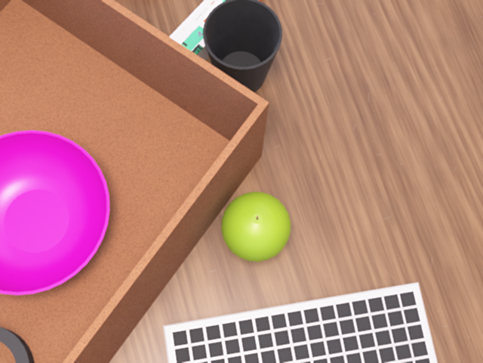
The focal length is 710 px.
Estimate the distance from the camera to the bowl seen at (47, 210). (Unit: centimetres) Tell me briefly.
About 85.9 cm.
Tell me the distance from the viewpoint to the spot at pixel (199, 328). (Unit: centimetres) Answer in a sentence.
It's roughly 81.3 cm from the lens.
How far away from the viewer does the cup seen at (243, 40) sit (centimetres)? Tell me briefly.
90.5 cm or so.
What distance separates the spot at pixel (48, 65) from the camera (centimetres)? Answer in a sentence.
It's roughly 91.8 cm from the lens.
